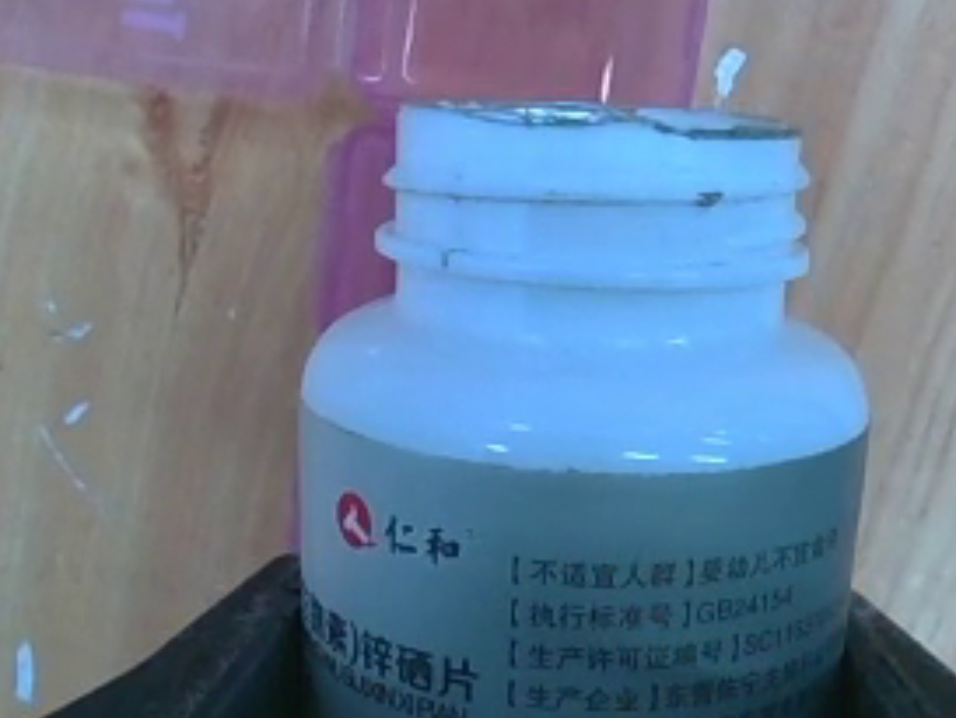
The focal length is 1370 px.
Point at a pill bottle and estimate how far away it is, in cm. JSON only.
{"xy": [583, 460], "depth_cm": 10.0}
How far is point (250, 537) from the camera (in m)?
0.18
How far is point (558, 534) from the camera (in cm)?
10.1
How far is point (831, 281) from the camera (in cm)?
17.7
